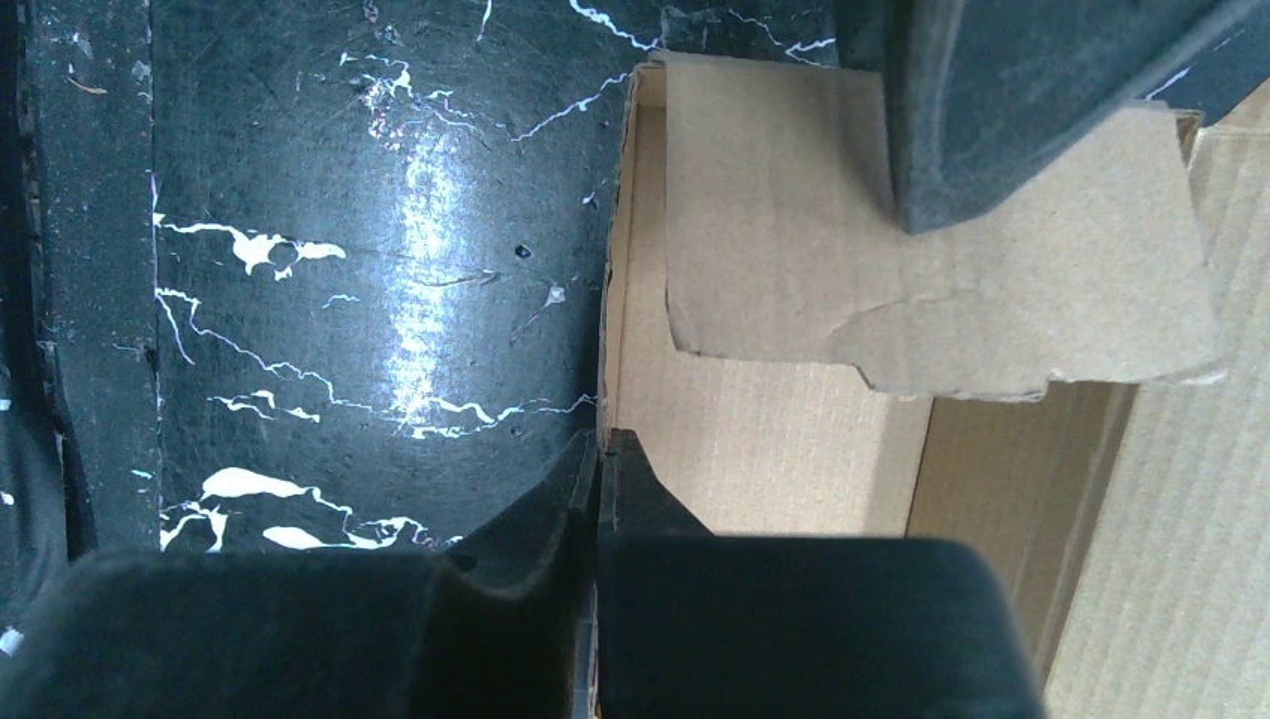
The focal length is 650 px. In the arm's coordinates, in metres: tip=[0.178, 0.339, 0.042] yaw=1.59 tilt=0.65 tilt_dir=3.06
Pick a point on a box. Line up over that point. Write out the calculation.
Box: at (800, 321)
Spot straight below the gripper: (598, 409)
Offset right in the picture ≈ 0.026 m
Offset up in the picture ≈ 0.037 m
Picture right, in the arm's axes = (cos(yaw), sin(yaw)) = (cos(1.59), sin(1.59)) = (-0.019, 1.000)
Picture up, in the arm's axes = (-sin(yaw), cos(yaw)) = (-1.000, -0.019)
Move = offset right × picture right + offset up × picture up = 0.026 × (-0.019, 1.000) + 0.037 × (-1.000, -0.019) = (-0.037, 0.025) m
Goal = tip + move = (0.178, 0.339) + (-0.037, 0.025) = (0.141, 0.364) m
Length of the move = √((-0.037)² + 0.025²) = 0.045 m
Lined up before the move (within 0.02 m)? 0.045 ≥ 0.02, so no
